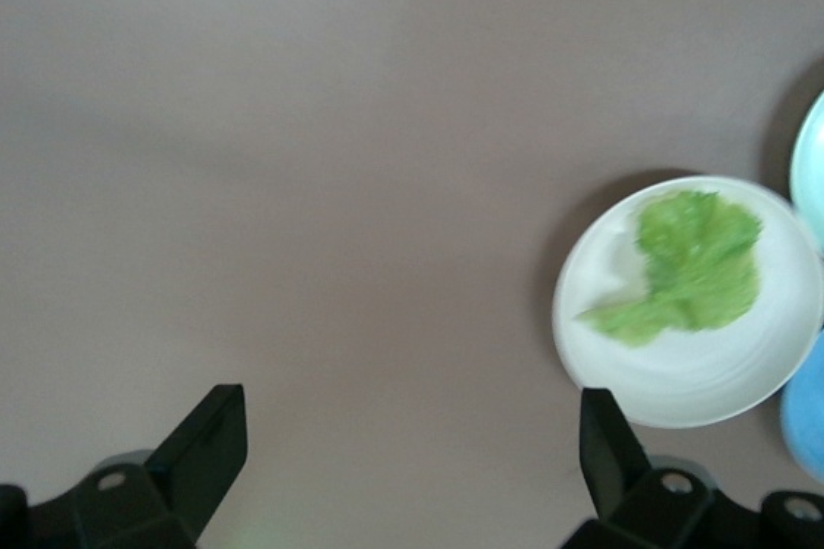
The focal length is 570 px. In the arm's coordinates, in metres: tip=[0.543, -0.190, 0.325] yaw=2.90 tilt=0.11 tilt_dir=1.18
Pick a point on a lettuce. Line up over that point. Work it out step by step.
Lettuce: at (695, 240)
Going straight down, the gripper lands at: (442, 202)
Error right in the picture ~ 0.213 m
Error up in the picture ~ -0.032 m
Picture right, in the arm's axes = (cos(yaw), sin(yaw)) = (cos(2.90), sin(2.90)) = (-0.971, 0.239)
Picture up, in the arm's axes = (-sin(yaw), cos(yaw)) = (-0.239, -0.971)
Move = error right * picture right + error up * picture up = 0.213 * (-0.971, 0.239) + (-0.032) * (-0.239, -0.971) = (-0.199, 0.082) m
Goal = tip + move = (0.543, -0.190) + (-0.199, 0.082) = (0.344, -0.108) m
Length of the move = sqrt((-0.199)**2 + 0.082**2) = 0.215 m
Lined up to begin with (within 0.02 m)? 0.215 >= 0.02, so no
